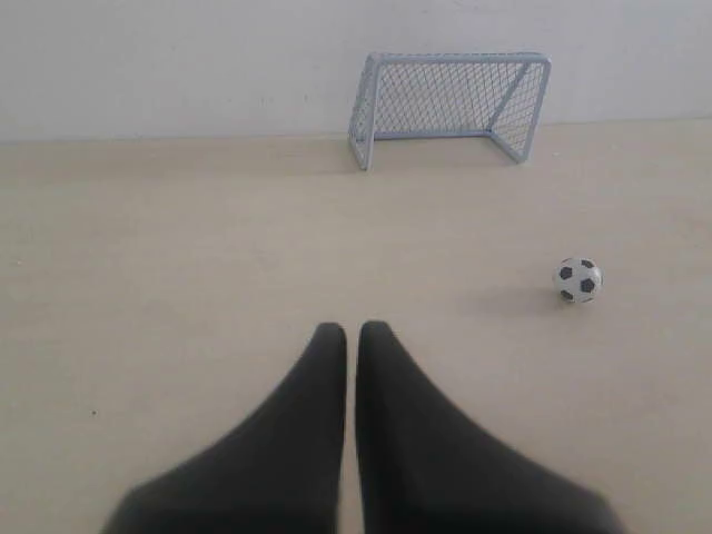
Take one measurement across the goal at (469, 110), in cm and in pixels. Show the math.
Actual size ≈ 22.1 cm
Endpoints: (353, 111), (538, 110)
Size in pixels = √((538 − 353)² + (111 − 110)²) = 185 px
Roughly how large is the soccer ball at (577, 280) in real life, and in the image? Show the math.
Actual size ≈ 3.4 cm
Endpoints: (577, 258), (577, 302)
Size in pixels = 302 − 258 = 44 px
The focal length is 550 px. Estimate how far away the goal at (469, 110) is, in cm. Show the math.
Depth = focal length × actual size / size in pixels = 550 × 22.1 / 185 = 65.7 cm
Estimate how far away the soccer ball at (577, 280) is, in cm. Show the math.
Depth = focal length × actual size / size in pixels = 550 × 3.4 / 44 = 42.5 cm
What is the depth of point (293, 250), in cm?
48.2
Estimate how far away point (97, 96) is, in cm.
62.6
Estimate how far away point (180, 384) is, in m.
0.356
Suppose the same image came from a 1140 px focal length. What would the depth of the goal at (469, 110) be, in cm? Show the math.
Depth = focal length × actual size / size in pixels = 1140 × 22.1 / 185 = 136.2 cm
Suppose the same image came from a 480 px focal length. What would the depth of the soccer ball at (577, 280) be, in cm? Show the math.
Depth = focal length × actual size / size in pixels = 480 × 3.4 / 44 = 37.1 cm
